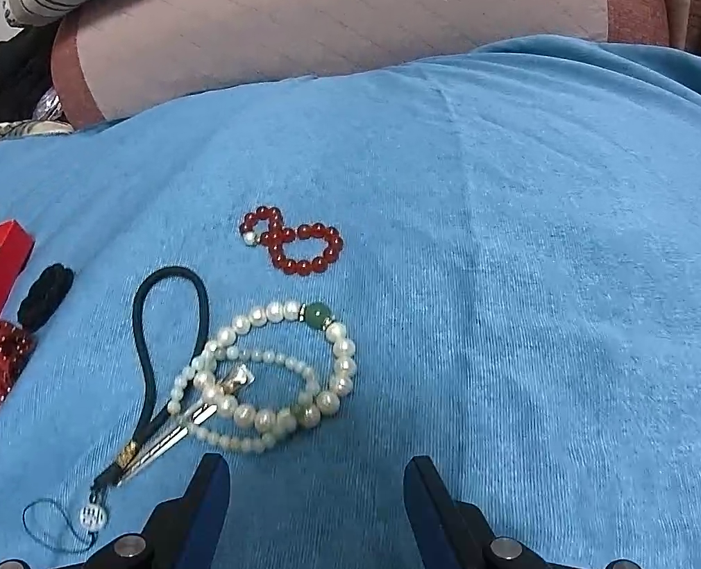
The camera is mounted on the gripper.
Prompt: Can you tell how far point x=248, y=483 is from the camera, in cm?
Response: Around 14.7 cm

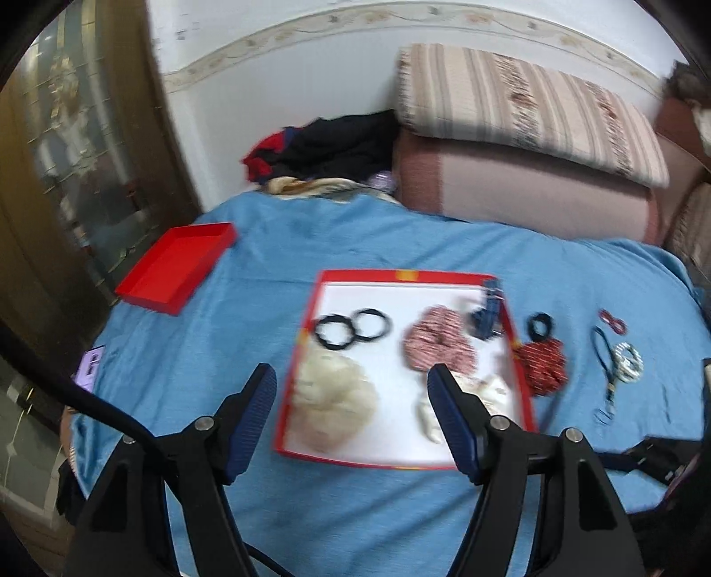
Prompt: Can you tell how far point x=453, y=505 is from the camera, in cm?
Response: Around 19.0 cm

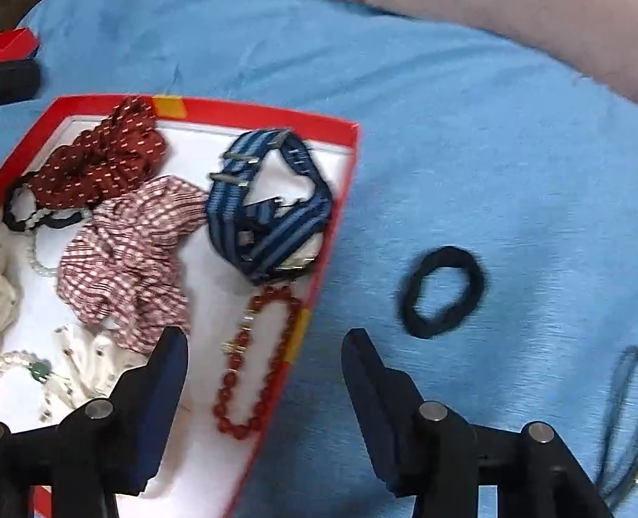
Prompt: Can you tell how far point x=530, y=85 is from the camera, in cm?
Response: Around 26.9 cm

